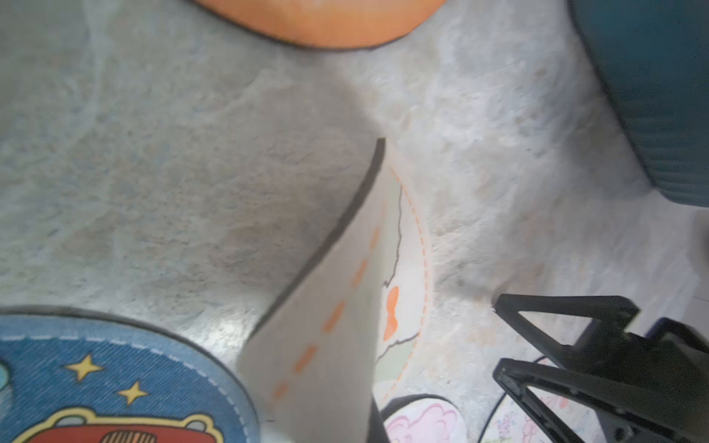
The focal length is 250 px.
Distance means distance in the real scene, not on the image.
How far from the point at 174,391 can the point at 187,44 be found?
0.133 metres

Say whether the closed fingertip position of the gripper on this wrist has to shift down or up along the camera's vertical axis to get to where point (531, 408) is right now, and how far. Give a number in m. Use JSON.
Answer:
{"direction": "down", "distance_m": 0.044}

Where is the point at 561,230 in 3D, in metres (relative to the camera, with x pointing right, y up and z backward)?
(0.191, -0.002, -0.220)

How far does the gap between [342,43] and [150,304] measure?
5.14 inches

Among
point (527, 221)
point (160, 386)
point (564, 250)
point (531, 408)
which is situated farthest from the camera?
point (564, 250)

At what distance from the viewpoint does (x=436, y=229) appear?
0.157m

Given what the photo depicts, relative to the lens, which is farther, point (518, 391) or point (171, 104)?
point (518, 391)

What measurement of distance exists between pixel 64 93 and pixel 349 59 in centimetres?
10.2

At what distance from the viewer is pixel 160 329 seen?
0.104 m

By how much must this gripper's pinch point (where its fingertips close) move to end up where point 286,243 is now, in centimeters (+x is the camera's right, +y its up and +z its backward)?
(-2.9, 4.3, -2.4)

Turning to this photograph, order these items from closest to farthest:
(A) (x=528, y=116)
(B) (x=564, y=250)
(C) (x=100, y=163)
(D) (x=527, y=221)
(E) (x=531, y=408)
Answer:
(C) (x=100, y=163) → (E) (x=531, y=408) → (A) (x=528, y=116) → (D) (x=527, y=221) → (B) (x=564, y=250)

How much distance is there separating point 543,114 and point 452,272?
125mm

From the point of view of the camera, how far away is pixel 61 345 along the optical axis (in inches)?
3.55

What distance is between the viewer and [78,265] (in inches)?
3.49

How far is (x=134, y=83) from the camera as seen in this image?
85mm

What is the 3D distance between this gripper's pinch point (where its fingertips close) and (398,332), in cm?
7.6

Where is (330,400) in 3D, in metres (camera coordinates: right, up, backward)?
(-0.005, -0.047, -0.072)

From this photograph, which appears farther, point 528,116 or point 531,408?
point 528,116

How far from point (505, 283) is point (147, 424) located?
0.784 feet

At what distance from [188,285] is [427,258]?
130 mm

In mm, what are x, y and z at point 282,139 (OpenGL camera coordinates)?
(-28, 36, -108)

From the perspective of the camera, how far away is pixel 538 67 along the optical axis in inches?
6.46

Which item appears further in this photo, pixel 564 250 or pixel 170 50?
pixel 564 250

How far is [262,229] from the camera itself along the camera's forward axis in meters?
0.113

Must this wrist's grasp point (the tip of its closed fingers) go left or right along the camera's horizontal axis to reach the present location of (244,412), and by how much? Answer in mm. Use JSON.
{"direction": "left", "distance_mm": 53}

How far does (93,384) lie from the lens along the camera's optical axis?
97 mm

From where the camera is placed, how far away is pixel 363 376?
128 millimetres
